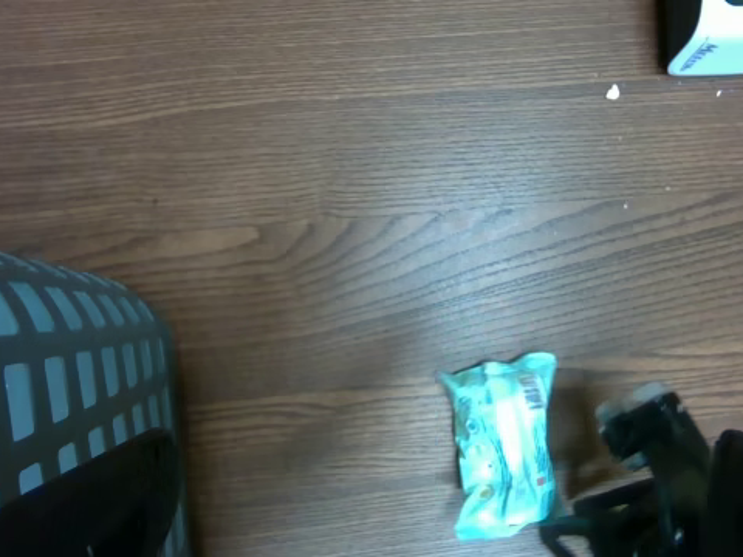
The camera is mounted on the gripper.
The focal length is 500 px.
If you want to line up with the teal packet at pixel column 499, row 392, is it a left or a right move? right
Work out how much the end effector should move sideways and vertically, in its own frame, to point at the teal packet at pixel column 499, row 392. 1.7 inches right, then 6.1 inches down
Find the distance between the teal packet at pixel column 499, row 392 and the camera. 13.9 inches
